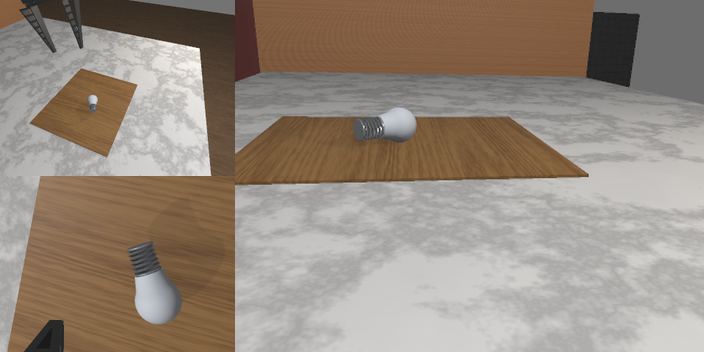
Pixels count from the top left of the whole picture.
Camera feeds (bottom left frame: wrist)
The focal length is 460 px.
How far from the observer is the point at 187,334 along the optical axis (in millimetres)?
444

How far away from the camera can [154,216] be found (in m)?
0.431

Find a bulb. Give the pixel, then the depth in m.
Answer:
(153, 286), 0.405 m

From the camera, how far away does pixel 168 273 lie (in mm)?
437

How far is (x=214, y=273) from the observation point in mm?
430

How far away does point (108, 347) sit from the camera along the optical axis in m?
0.460

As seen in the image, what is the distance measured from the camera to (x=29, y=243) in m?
0.458

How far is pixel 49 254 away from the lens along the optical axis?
45.6 cm

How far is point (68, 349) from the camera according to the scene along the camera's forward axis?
1.536ft
